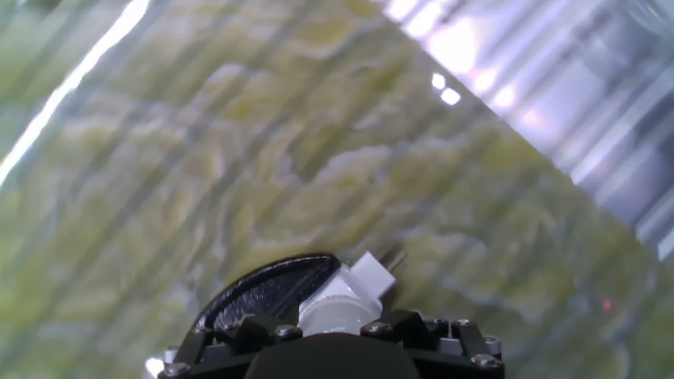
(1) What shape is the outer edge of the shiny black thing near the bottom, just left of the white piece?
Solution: Curved, like an arc
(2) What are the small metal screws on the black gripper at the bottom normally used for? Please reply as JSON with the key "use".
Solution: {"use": "fastening parts together"}
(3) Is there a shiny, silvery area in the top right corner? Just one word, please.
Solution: Yes
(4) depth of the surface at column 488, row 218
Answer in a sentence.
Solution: That's 326 mm.
